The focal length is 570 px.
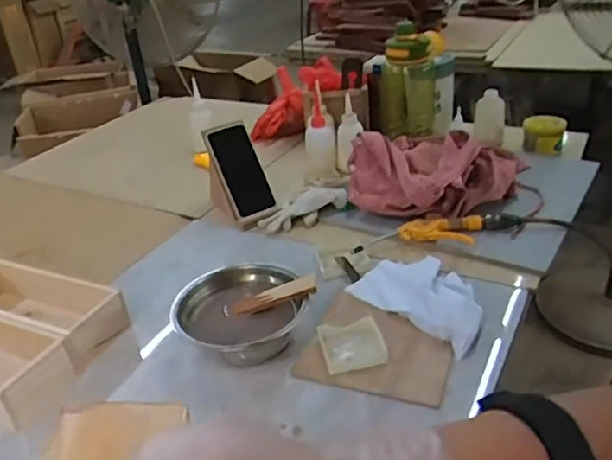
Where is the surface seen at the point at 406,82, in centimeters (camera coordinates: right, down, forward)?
(20.6, -30.1, 116.7)

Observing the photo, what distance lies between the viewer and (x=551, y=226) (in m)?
0.93

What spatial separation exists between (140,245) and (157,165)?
1.135 ft

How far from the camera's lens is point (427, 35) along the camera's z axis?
1.06m

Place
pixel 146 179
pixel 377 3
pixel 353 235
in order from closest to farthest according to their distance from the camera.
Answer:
pixel 353 235 → pixel 146 179 → pixel 377 3

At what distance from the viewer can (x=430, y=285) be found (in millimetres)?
777

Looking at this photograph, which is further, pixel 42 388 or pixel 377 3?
pixel 377 3

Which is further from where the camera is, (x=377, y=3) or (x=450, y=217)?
(x=377, y=3)

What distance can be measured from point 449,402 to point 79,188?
3.154 feet

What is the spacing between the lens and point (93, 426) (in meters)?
0.28

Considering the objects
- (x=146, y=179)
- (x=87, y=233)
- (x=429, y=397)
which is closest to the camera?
(x=429, y=397)

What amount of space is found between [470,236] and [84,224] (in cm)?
74.1

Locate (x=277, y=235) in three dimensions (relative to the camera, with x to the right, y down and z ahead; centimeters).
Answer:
(-5.0, 1.0, 100.9)

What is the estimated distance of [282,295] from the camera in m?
0.75

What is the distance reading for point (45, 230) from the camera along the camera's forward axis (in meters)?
1.12

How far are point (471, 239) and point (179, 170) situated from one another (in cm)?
70.0

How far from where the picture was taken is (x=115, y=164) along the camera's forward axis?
1.35 metres

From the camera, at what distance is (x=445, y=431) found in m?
0.27

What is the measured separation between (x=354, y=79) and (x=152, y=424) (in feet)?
3.40

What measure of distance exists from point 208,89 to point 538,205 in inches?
71.06

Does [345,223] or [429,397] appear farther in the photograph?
[345,223]

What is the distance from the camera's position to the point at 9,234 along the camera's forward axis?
1108 mm

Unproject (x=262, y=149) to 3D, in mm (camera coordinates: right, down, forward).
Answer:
(-106, -196, 1384)
